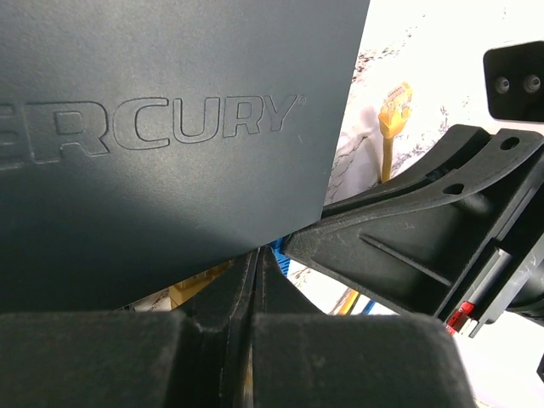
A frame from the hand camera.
Estimate the distance between the camera and the point at <481, 366>. [m] Just the number.
Answer: 0.689
Give me the range from the camera to the point at <386, 145>. [m] Just the number.
Answer: 0.215
If I'm looking through this camera, how far away is the point at <325, 304> in m? Just the number.
Answer: 0.270
Can you tell me whether the point at <405, 78> or the point at <242, 97> is closer to the camera?
Answer: point at <242, 97>
Is the gap between the camera and the point at <453, 29> smaller than 0.29 m? Return a boolean.
Answer: true
Is the point at <104, 39> less than 0.03 m away from where the picture was taken? Return a boolean.
Answer: false
I need the actual distance from the point at <405, 78> to the point at <104, 39>, not the on-screen one. [m] Just the number.
Answer: 0.189
